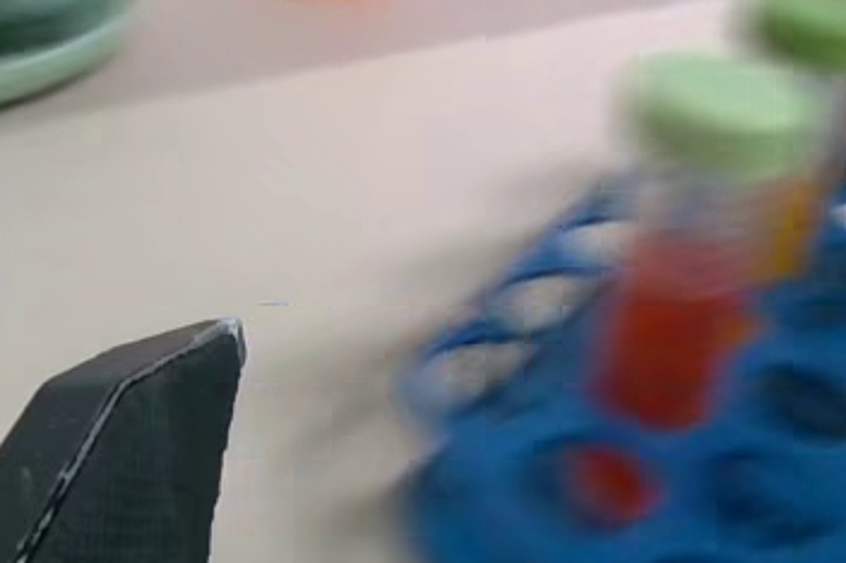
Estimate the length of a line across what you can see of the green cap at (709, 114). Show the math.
Actual size ~ 3.2 cm
Edge pixels: (627, 101), (807, 131)
Size in pixels = sqrt((807 - 627)**2 + (131 - 101)**2) = 182 px
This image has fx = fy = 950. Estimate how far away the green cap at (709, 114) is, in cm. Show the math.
Depth = focal length * actual size / size in pixels = 950 * 3.2 / 182 = 16.7 cm
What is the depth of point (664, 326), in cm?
19.1
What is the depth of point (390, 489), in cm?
23.8
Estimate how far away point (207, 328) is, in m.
0.092
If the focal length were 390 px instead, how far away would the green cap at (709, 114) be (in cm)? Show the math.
Depth = focal length * actual size / size in pixels = 390 * 3.2 / 182 = 6.9 cm
